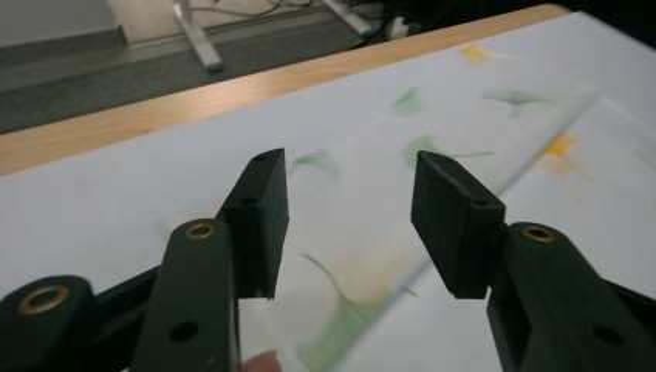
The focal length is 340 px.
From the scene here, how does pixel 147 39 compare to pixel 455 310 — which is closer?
pixel 455 310

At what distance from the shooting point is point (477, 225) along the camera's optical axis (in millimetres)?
79

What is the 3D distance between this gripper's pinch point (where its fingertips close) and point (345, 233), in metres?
0.121

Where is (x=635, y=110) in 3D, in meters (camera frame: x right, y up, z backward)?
(0.321, 0.079, -0.349)

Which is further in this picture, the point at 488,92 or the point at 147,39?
the point at 147,39

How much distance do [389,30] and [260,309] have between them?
4.273ft

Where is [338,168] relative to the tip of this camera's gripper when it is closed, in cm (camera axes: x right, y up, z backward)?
(0.3, 0.9, -14.9)

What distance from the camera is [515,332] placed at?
0.225 feet

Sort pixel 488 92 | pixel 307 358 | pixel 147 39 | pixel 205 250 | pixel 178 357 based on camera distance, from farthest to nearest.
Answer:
pixel 147 39
pixel 488 92
pixel 307 358
pixel 205 250
pixel 178 357

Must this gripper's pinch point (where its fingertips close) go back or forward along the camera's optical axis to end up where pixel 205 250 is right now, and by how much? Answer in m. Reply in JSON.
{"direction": "back", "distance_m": 0.039}

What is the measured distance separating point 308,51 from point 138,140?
1.399 metres

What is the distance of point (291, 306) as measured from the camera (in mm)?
190

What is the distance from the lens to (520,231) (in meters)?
0.073

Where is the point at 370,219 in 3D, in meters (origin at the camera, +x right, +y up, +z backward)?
(0.029, -0.023, -0.232)

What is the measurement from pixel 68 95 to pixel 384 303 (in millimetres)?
1425

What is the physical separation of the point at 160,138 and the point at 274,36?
147.7 centimetres

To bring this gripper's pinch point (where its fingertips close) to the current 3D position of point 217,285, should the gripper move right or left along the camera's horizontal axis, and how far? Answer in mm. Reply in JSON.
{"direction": "left", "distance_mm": 24}

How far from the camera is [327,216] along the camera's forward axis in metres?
0.229

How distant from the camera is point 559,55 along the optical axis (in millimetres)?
413

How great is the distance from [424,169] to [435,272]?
0.131 meters

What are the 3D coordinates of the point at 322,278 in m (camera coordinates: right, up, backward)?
(-0.003, -0.055, -0.202)

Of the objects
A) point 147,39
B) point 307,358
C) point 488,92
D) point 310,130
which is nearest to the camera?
point 307,358

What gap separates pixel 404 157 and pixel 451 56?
7.05 inches

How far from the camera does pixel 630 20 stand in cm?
56.8

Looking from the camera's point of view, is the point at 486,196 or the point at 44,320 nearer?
the point at 44,320

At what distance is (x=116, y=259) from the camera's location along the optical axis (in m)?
0.192

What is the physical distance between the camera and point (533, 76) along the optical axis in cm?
37.5
